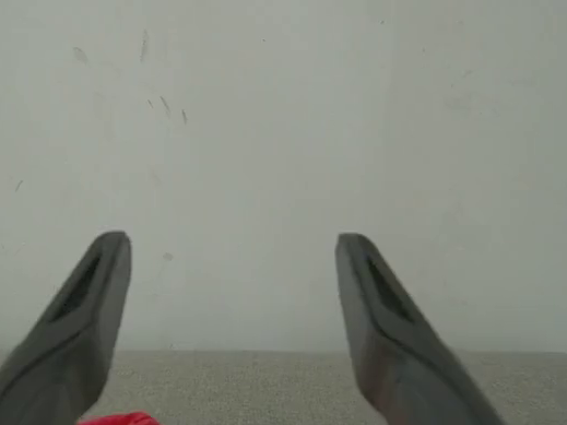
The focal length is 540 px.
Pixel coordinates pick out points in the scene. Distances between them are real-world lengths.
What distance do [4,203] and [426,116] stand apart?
42.5 centimetres

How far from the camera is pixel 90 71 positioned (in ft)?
1.571

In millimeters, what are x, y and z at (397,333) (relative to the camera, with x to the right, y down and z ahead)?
(16, 17, 80)

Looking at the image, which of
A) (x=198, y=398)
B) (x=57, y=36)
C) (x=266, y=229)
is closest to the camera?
(x=198, y=398)

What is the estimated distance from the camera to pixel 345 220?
0.544 meters

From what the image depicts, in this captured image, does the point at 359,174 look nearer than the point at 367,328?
No

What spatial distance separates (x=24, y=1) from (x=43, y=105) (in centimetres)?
9.5

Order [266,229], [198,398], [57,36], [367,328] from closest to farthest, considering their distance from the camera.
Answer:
[367,328], [198,398], [57,36], [266,229]

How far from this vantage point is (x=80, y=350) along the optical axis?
7.9 centimetres

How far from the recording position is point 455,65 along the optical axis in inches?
19.31

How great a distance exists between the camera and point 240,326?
594 millimetres

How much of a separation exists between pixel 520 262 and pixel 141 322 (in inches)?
15.81

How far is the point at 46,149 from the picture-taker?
50.7cm

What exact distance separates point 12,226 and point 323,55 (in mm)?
360

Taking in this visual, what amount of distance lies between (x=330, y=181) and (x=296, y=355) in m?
0.167

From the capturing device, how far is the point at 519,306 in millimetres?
586

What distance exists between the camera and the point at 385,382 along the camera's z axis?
8.1 cm

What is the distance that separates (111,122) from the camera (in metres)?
0.499

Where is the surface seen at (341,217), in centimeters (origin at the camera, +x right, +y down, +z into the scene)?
(5.6, 0.5, 54.3)

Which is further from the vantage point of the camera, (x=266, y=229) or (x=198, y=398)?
(x=266, y=229)

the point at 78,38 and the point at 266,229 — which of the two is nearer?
the point at 78,38

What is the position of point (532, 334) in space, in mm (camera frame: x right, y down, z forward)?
(261, 128, 598)

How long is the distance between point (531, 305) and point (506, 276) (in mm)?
45
